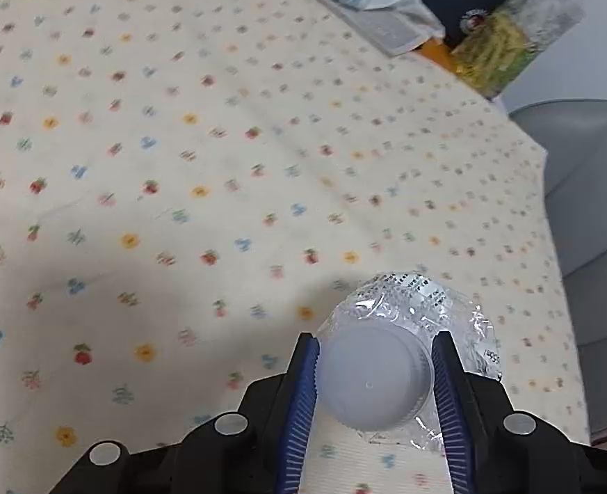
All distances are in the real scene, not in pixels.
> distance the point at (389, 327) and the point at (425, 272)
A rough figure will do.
15cm
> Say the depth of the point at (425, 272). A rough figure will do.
26cm
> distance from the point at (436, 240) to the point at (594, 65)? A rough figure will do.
92cm
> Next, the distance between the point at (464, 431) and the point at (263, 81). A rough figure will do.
26cm
